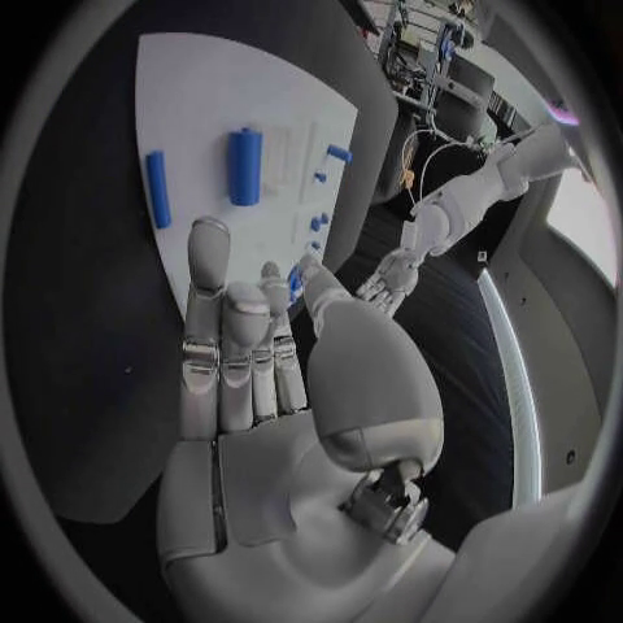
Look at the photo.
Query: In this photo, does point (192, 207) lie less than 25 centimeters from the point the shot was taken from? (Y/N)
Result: Y
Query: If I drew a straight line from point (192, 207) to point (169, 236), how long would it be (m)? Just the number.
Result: 0.03
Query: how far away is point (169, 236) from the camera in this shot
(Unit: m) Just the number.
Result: 0.13
